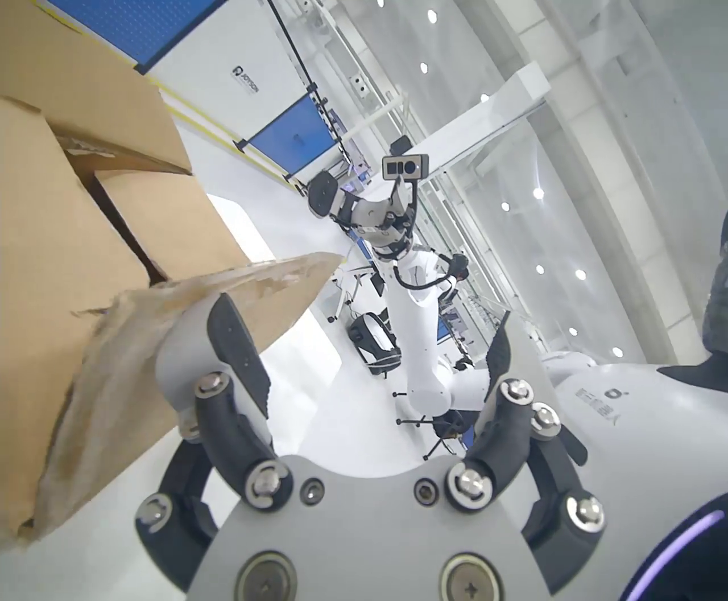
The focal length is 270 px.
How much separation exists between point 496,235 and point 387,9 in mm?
5084

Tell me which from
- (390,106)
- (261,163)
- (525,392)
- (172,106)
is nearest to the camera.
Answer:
(525,392)

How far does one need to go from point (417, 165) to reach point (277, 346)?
0.462 m

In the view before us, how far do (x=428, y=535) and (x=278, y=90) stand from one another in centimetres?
347.3

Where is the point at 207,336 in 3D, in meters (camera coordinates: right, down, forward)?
(-0.049, 0.011, 0.080)

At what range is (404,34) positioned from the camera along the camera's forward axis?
17.016 ft

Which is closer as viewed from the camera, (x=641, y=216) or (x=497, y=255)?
(x=641, y=216)

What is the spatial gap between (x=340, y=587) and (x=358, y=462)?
222.1 cm

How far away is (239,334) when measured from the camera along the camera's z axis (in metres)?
0.094

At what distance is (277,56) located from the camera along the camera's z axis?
2.238m

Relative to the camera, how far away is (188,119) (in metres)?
2.261

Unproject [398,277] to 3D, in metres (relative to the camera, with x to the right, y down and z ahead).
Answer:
(0.047, -0.039, 0.458)

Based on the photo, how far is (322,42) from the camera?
502.6cm

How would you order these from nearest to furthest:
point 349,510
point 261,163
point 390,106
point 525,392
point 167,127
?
1. point 349,510
2. point 525,392
3. point 167,127
4. point 261,163
5. point 390,106

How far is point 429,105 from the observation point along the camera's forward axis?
5.553 metres

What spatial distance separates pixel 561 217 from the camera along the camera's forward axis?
16.732ft

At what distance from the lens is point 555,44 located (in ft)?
12.019

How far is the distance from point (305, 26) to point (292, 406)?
7.032 meters

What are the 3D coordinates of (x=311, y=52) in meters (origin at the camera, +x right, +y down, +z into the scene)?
(-1.180, -4.864, 5.067)

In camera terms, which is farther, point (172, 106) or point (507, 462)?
point (172, 106)

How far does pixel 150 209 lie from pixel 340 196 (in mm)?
217

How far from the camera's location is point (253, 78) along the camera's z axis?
2330mm

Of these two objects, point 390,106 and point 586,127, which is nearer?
point 586,127
